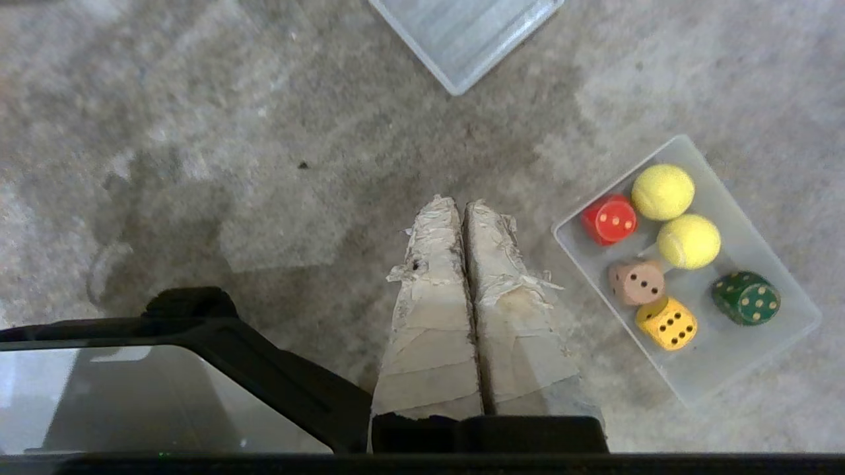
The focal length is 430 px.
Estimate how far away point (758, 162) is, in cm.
50.7
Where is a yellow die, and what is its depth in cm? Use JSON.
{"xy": [667, 323], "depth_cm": 49.6}
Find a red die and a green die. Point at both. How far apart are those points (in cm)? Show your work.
Red die: at (610, 219), depth ≈ 48.5 cm
Green die: at (745, 298), depth ≈ 48.4 cm
Difference in the image plane ≈ 18.1 cm
Depth difference = 48.5 - 48.4 = 0.1 cm
Distance = √(difference in the image plane² + depth difference²) = √(18.1² + 0.1²) = 18.1 cm
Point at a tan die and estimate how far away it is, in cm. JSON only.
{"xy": [636, 282], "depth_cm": 49.1}
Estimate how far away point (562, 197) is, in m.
0.537
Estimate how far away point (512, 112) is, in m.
0.530
